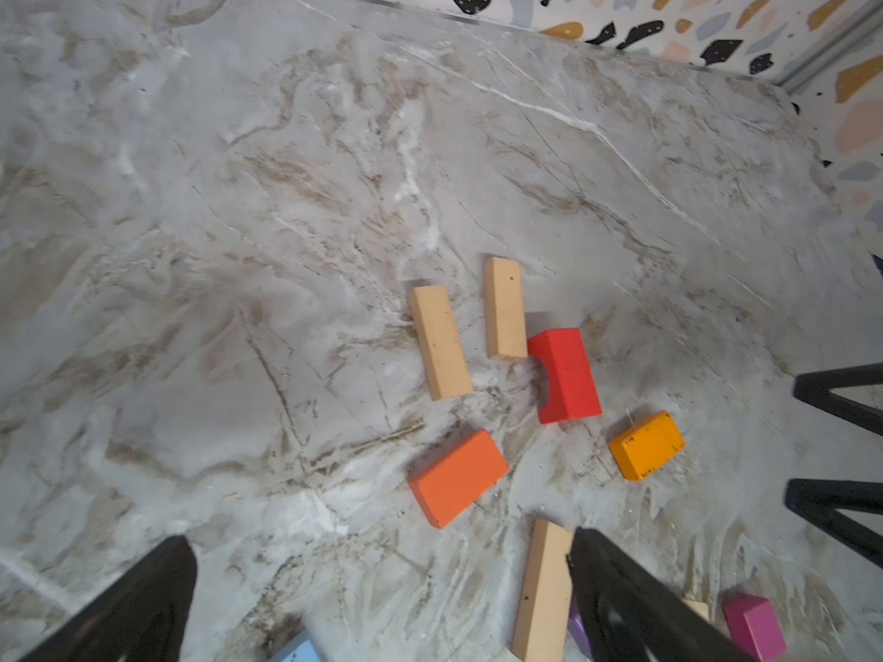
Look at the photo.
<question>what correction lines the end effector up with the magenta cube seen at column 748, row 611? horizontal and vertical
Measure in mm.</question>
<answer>It needs 262 mm to the right and 197 mm down.</answer>
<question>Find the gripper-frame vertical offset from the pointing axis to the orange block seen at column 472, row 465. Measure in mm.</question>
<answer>The gripper's vertical error to the orange block seen at column 472, row 465, expressed in its own frame, is 89 mm down.</answer>
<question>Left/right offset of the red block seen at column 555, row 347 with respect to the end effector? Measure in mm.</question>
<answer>Something like 124 mm to the right.</answer>
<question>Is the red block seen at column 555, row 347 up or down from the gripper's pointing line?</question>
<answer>To aim directly at the red block seen at column 555, row 347, the end effector must shift, in its own frame, down.</answer>
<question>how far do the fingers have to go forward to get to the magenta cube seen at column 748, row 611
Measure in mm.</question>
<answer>About 99 mm along the axis.</answer>
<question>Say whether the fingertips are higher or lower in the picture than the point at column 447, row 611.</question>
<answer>The fingertips are higher in the picture.</answer>
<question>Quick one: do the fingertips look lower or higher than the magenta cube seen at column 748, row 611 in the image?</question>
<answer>The fingertips are higher in the image.</answer>
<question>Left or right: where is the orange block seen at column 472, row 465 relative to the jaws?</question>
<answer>I'm going with right.</answer>
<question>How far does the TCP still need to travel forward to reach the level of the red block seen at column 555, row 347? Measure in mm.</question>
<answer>Roughly 179 mm ahead of the tips.</answer>
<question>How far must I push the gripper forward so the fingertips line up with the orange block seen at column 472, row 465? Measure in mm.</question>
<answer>Approximately 123 mm.</answer>
